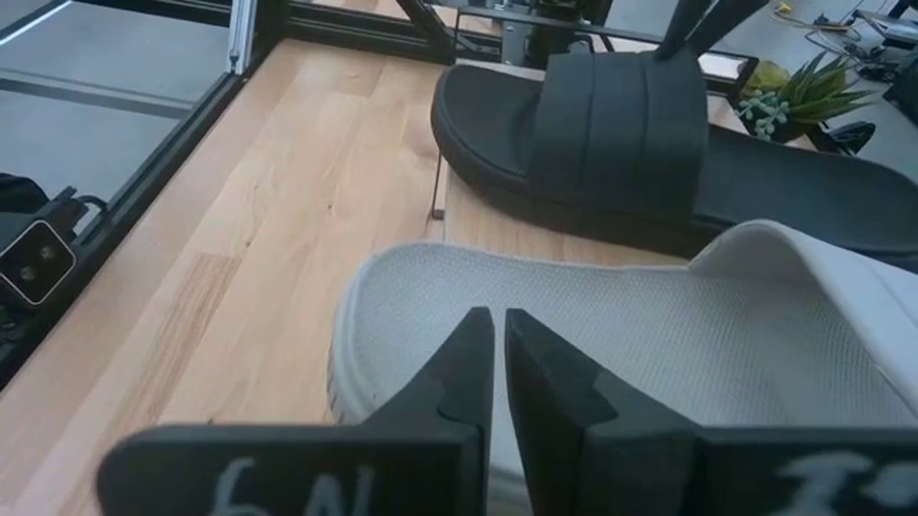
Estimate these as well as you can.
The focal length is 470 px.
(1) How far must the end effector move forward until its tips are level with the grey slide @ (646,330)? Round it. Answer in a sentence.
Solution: The remaining forward travel before the fingers are even with the grey slide @ (646,330) is 4 cm.
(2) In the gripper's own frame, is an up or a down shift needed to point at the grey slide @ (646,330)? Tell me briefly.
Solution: Move down.
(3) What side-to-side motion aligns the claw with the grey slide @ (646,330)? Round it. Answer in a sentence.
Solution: Centering the tool tip on the grey slide @ (646,330) calls for a sideways translation of 5 cm right.
